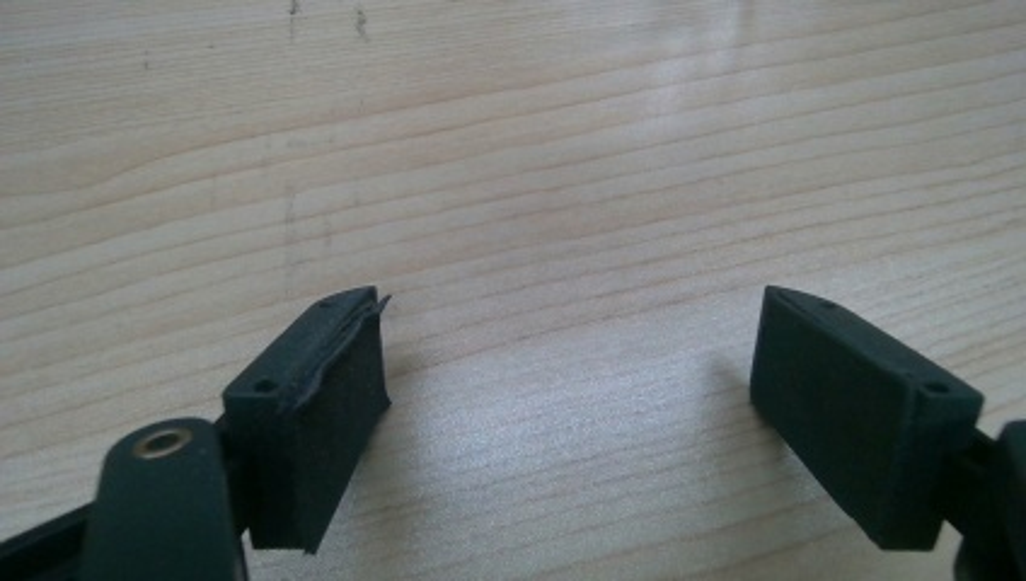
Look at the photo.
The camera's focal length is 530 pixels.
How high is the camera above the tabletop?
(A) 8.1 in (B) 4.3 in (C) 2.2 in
(B)
